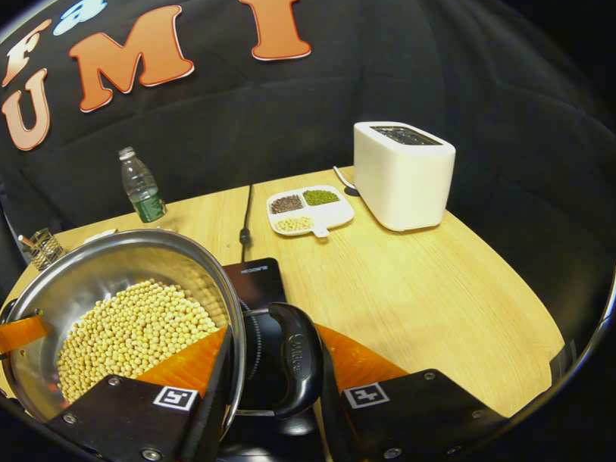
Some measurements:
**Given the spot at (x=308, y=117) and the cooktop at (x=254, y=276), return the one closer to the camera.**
the cooktop at (x=254, y=276)

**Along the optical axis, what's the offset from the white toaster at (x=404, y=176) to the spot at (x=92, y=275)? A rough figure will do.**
roughly -0.13 meters

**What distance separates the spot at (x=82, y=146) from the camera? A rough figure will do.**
roughly 0.44 meters

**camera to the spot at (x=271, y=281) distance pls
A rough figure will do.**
roughly 0.27 meters

